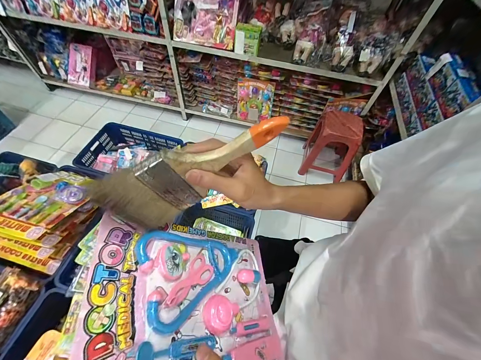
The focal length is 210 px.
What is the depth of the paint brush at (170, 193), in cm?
24.8
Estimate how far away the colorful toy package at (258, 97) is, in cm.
175.7
